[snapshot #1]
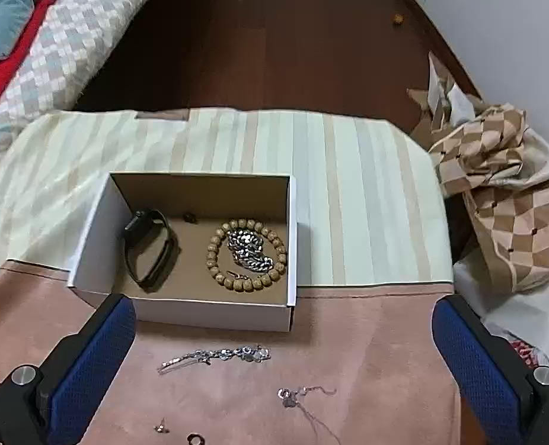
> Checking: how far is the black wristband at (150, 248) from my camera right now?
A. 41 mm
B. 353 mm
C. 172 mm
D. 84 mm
B. 353 mm
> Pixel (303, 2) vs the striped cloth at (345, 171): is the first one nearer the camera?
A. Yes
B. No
B. No
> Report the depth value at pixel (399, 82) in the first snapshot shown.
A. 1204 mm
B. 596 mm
A. 1204 mm
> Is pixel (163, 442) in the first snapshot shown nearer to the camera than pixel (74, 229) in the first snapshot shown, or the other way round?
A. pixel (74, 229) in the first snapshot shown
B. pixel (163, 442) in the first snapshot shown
B. pixel (163, 442) in the first snapshot shown
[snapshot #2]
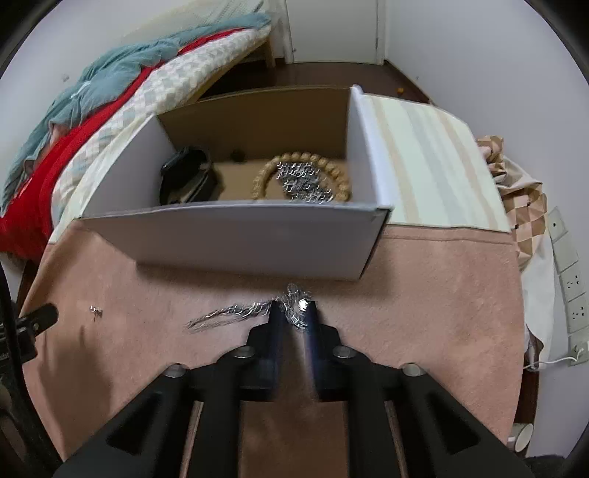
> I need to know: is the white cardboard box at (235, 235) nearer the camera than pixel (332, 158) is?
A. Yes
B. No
A. Yes
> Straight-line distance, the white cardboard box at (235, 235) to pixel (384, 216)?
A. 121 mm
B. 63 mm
B. 63 mm
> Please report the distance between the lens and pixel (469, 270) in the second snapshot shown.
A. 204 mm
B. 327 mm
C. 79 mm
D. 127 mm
D. 127 mm
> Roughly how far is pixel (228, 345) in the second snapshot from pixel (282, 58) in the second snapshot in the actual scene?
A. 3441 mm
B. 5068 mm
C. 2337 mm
C. 2337 mm
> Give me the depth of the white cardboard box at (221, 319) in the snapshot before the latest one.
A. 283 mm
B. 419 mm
A. 283 mm
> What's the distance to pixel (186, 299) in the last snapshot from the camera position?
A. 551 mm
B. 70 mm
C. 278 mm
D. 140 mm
D. 140 mm
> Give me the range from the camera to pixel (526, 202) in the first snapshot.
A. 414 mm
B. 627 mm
B. 627 mm
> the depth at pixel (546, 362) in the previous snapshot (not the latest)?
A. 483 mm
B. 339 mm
A. 483 mm
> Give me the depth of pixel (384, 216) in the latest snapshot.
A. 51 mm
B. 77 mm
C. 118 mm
B. 77 mm
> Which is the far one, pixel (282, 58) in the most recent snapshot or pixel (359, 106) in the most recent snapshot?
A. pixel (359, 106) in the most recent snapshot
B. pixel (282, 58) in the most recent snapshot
B. pixel (282, 58) in the most recent snapshot
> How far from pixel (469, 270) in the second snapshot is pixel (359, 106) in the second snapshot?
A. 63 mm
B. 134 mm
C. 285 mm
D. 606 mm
B. 134 mm
